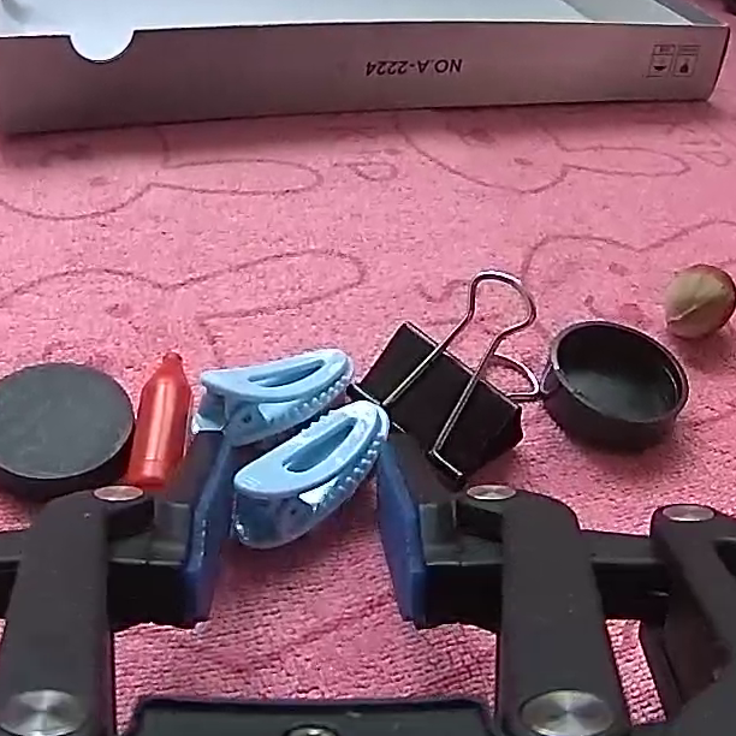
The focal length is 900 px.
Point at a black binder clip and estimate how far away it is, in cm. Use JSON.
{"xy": [420, 383], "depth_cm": 18.8}
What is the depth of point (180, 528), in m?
0.099
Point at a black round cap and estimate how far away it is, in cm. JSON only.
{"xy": [613, 383], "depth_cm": 20.0}
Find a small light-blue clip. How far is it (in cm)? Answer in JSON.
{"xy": [292, 486], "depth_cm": 14.9}
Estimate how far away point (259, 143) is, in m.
0.296
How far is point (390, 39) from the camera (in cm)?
30.9
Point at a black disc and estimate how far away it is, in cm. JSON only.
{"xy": [52, 426], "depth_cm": 17.2}
